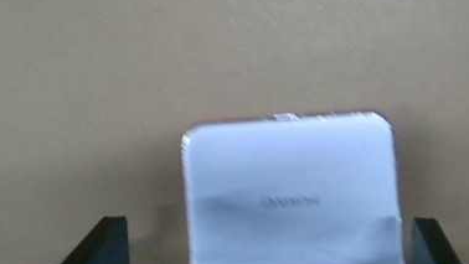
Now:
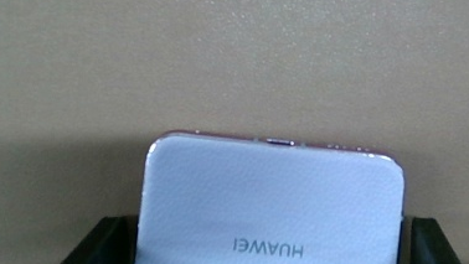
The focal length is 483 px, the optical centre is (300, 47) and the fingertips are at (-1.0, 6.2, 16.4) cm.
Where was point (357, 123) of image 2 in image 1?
[351, 92]
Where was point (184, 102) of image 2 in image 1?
[206, 100]
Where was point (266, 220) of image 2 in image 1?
[286, 181]
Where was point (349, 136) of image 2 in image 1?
[346, 104]
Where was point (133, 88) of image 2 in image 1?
[164, 96]
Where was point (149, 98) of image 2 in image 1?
[178, 102]
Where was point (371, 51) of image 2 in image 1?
[351, 29]
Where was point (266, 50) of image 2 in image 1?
[264, 45]
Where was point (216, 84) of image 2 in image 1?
[229, 81]
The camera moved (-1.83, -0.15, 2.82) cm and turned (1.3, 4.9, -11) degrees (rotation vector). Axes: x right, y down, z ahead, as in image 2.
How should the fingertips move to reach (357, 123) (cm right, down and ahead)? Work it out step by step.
In image 1: (351, 92)
Lens distortion: small
Corrected for the turn = (351, 92) rotated by (-1.3, -4.9, 11) degrees = (299, 108)
Parallax in x = 299 - 357 = -58 px
Pixels from centre = 299 - 300 = -1 px
Depth = (focal length * move right - pixels from centre * move ahead) / parallax = (483 * (-1.83) - (-1) * 2.82) / (-58) = (-883.89 - (-2.82)) / (-58) = -881.07 / (-58) = 15.2 cm
Right of the camera = (x - centre x) * depth / focal length = (357 - 300) * 15.2 / 483 = 1.8 cm
Down from the camera = (y - centre y) * depth / focal length = (123 - 47) * 15.2 / 483 = 2.4 cm
Offset = (right, down, depth) - fingertips = (1.8, 2.4, 15.2) - (-1.0, 6.2, 16.4) = (2.8, -3.8, -1.2) cm
Between the fingers? no
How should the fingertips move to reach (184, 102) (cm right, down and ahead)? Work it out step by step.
In image 1: (206, 100)
Lens distortion: small
Corrected for the turn = (206, 100) rotated by (-1.3, -4.9, 11) degrees = (153, 89)
Parallax in x = 153 - 184 = -31 px
Pixels from centre = 153 - 300 = -147 px
Depth = (focal length * move right - pixels from centre * move ahead) / parallax = (483 * (-1.83) - (-147) * 2.82) / (-31) = (-883.89 - (-414.54)) / (-31) = -469.35 / (-31) = 15.1 cm
Right of the camera = (x - centre x) * depth / focal length = (184 - 300) * 15.1 / 483 = -3.6 cm
Down from the camera = (y - centre y) * depth / focal length = (102 - 47) * 15.1 / 483 = 1.7 cm
Offset = (right, down, depth) - fingertips = (-3.6, 1.7, 15.1) - (-1.0, 6.2, 16.4) = (-2.6, -4.5, -1.3) cm
Between the fingers? no
